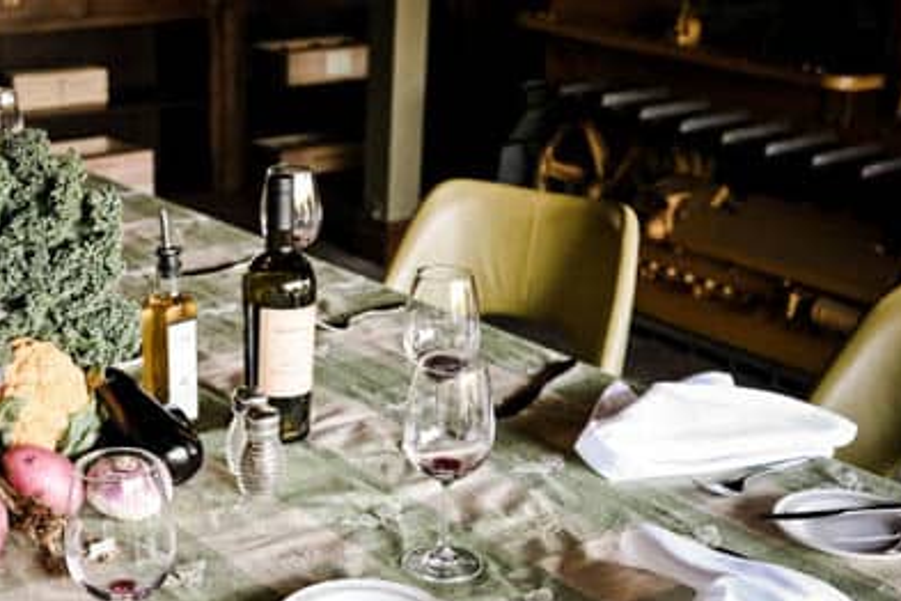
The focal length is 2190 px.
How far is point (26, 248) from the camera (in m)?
1.876
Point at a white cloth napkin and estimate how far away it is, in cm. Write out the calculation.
Position in the image: (702, 430)
Edge pixels: (578, 436), (854, 425)
Apparent size = √((854 - 578)² + (436 - 425)²) = 276 px
Physical size ≈ 25.5 cm
Distance from the camera = focal length · physical size / apparent size = 2190 · 25.5 / 276 = 202.3 cm
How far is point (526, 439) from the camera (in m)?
2.082
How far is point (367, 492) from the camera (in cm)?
195.3
